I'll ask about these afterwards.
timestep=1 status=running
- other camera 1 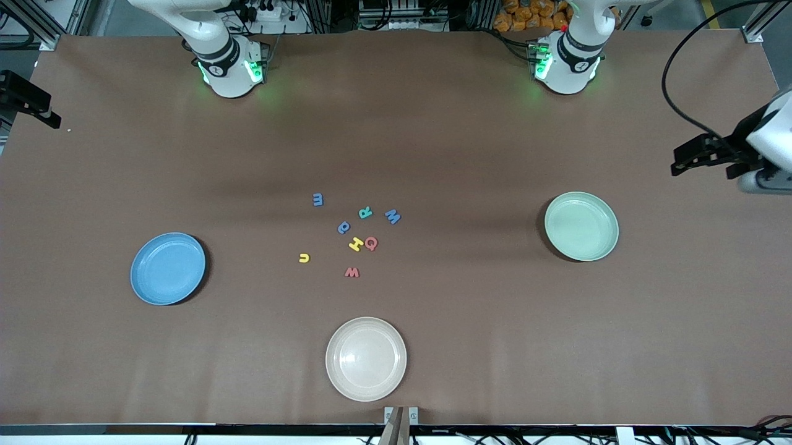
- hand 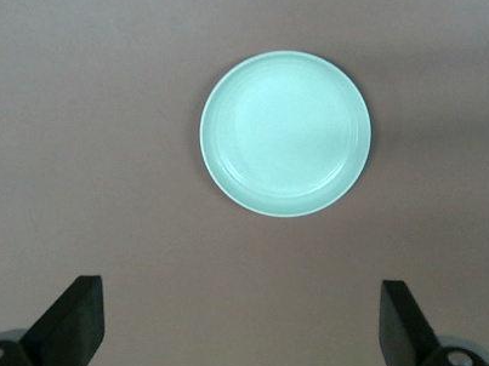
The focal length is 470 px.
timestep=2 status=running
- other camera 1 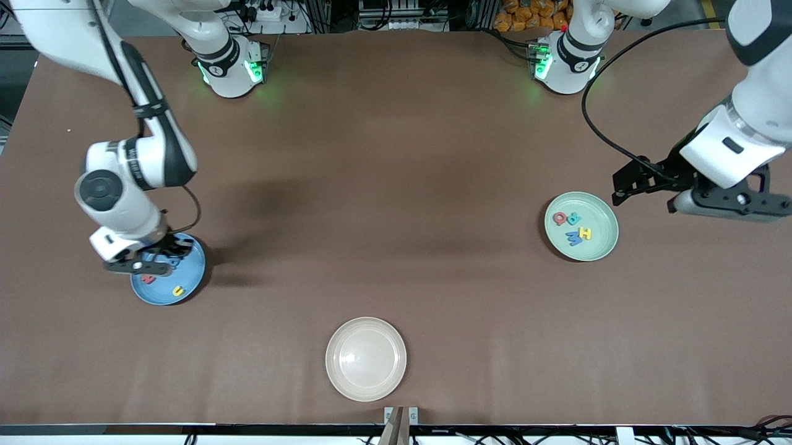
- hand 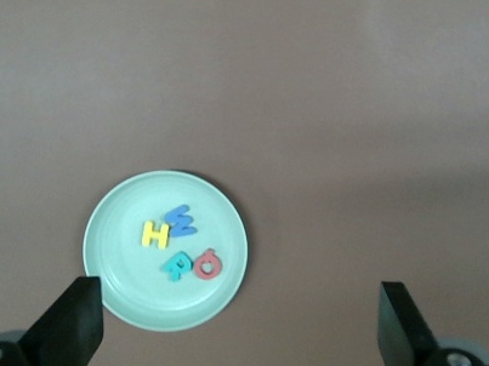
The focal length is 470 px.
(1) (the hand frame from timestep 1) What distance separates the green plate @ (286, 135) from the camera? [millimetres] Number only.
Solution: 565
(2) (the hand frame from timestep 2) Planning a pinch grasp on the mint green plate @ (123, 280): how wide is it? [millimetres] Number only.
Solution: 200
